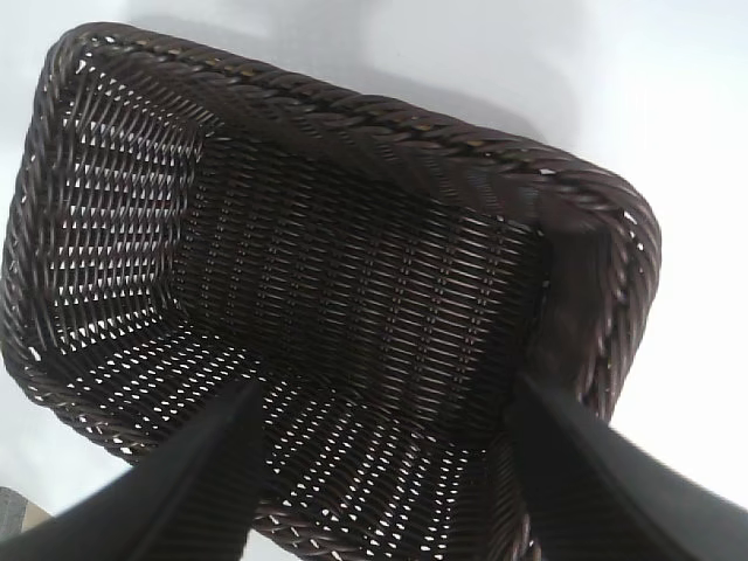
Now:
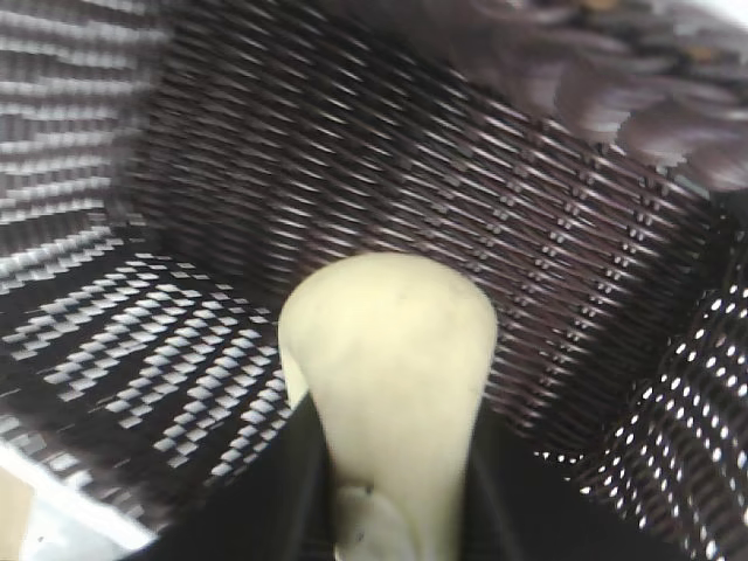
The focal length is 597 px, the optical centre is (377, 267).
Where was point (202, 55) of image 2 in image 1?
[215, 188]
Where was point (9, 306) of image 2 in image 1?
[92, 349]
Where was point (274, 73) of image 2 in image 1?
[259, 191]
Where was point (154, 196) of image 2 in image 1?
[188, 283]
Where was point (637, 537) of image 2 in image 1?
on the gripper
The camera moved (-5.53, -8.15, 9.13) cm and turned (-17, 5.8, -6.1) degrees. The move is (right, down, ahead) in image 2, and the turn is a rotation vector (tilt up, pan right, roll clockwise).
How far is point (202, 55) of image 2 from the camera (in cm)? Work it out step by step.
Match in image 1: (215, 188)
Lens distortion: small
Without the rotation = (215, 188) rotated by (17, -5.8, 6.1) degrees = (149, -35)
Shift in y = -35 − 55 = -90 px
Pixels from centre = -35 − 267 = -302 px
Depth = (focal length × move down − pixels from centre × move ahead) / shift = (597 × (-8.15) − (-302) × 9.13) / (-90) = (-4865.55 − (-2757.26)) / (-90) = -2108.29 / (-90) = 23.4 cm
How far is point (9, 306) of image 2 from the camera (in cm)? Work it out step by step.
Match in image 1: (92, 349)
Lens distortion: small
Without the rotation = (92, 349) rotated by (17, -5.8, 6.1) degrees = (12, 134)
Shift in y = 134 − 306 = -172 px
Pixels from centre = 134 − 267 = -133 px
Depth = (focal length × move down − pixels from centre × move ahead) / shift = (597 × (-8.15) − (-133) × 9.13) / (-172) = (-4865.55 − (-1214.29)) / (-172) = -3651.26 / (-172) = 21.2 cm
